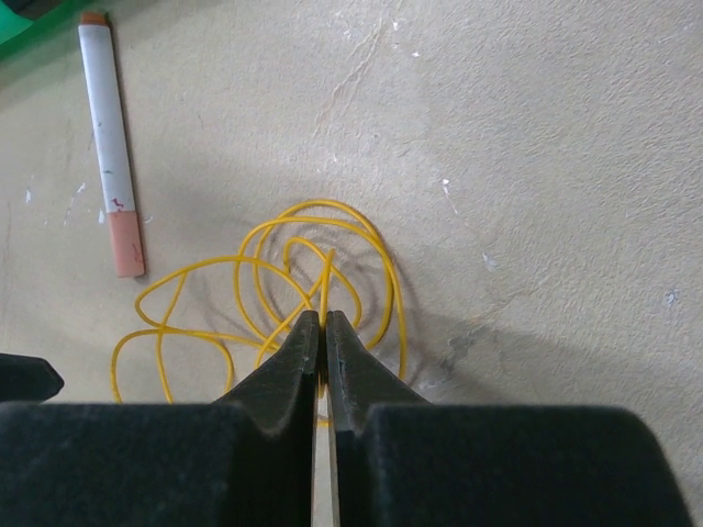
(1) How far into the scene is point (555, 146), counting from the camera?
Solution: Maybe 13.5 cm.
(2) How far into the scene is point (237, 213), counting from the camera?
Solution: Maybe 19.2 cm.
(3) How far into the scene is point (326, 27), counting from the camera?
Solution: Maybe 16.5 cm.
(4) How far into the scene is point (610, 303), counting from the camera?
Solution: Maybe 13.2 cm.
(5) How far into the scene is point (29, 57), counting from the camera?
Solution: Maybe 25.6 cm.
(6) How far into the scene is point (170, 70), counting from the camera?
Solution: Maybe 20.4 cm.
